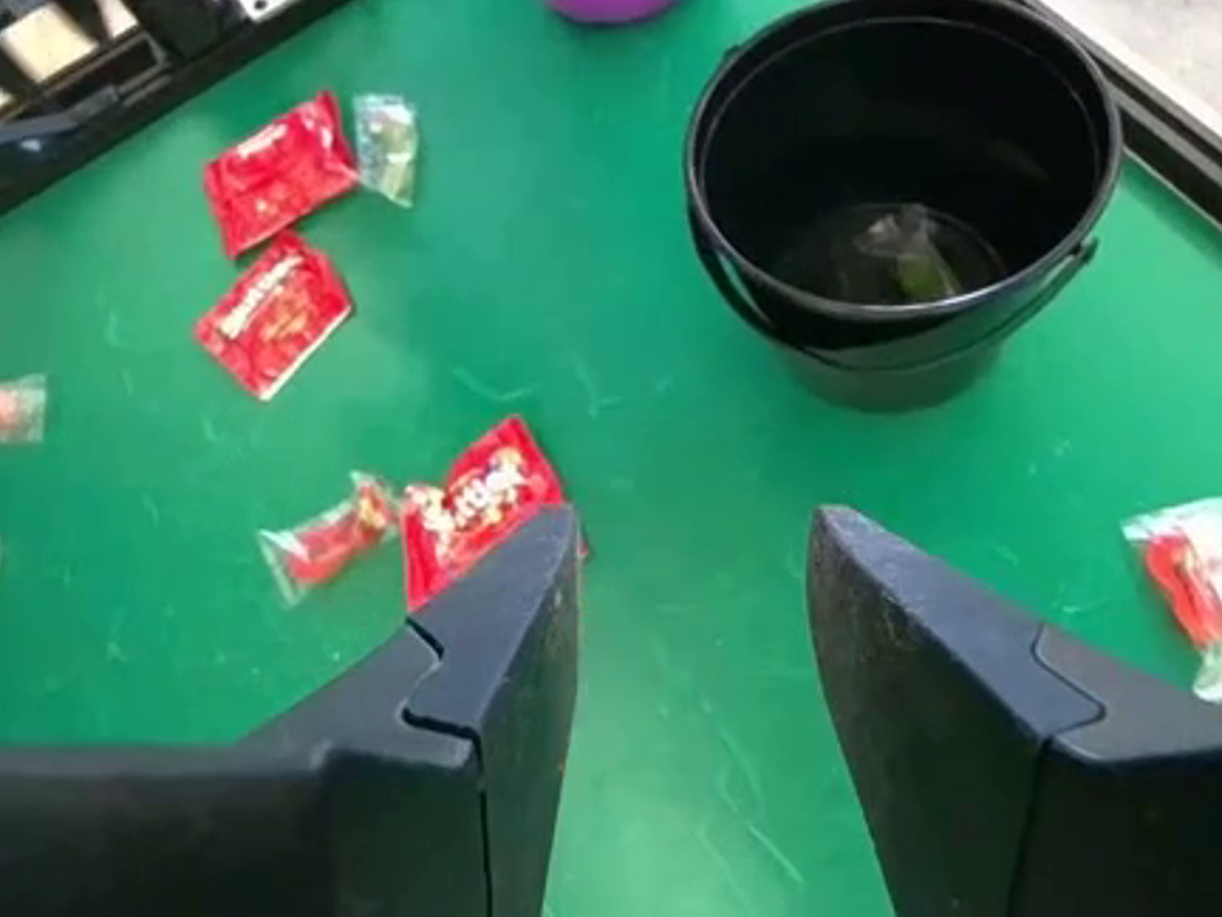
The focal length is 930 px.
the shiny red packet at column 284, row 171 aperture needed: 9.1 cm
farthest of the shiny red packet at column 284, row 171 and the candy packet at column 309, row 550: the shiny red packet
